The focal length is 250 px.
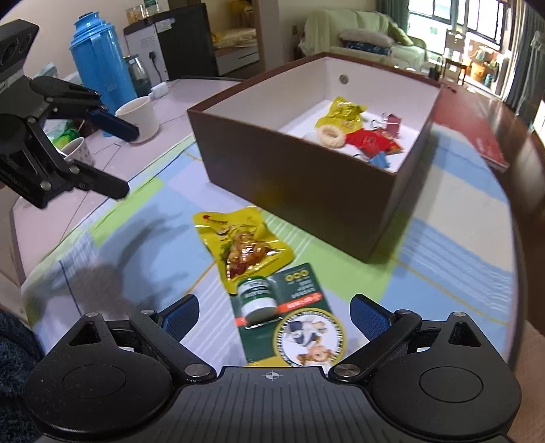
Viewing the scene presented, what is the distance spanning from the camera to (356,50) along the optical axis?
5.033 ft

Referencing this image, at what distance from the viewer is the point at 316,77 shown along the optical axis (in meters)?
0.430

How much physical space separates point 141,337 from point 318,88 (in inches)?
20.76

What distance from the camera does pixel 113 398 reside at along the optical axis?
40 millimetres

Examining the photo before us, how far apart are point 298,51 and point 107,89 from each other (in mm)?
2027

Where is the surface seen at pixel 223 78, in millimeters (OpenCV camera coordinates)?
(-145, -491, 679)

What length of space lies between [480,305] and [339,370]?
0.264 metres

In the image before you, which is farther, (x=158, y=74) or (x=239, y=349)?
(x=158, y=74)

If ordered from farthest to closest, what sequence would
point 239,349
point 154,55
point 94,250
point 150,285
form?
point 154,55, point 94,250, point 150,285, point 239,349

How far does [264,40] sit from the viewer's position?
1787mm

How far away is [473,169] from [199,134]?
46.0 centimetres

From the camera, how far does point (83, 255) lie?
11.81 inches

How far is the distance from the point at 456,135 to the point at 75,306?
74.5 cm

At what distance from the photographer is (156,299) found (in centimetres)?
25.3

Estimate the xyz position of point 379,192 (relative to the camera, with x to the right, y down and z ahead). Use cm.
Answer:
(8.5, -3.4, 18.4)

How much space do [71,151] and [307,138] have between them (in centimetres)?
51.4

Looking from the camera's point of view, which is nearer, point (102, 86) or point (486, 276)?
point (486, 276)

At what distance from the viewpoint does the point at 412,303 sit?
22.1 cm

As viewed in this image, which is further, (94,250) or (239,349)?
(94,250)

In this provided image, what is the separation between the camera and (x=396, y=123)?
376mm

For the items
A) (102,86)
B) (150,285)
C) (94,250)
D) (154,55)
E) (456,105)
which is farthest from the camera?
(154,55)

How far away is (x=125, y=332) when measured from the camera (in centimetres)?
7.4

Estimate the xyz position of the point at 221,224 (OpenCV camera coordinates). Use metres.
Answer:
(-0.057, -0.013, 0.294)
